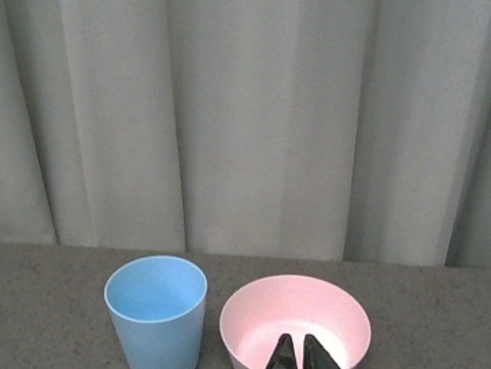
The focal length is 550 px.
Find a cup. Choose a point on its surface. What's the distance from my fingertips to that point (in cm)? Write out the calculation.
Where the fingertips would meet: at (282, 348), depth ≈ 10.0 cm
Cup: at (154, 295), depth ≈ 44.9 cm
Forward = object depth − fingertip depth = 44.9 − 10.0 = 34.9 cm
Right of the fingertips ≈ -7.8 cm
Down from the fingertips ≈ 3.5 cm
Total distance = √(forward² + right² + down²) = √(34.9² + (-7.8)² + 3.5²) = 35.9 cm
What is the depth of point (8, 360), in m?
0.461
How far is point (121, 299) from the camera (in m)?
0.426
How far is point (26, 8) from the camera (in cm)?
47.6
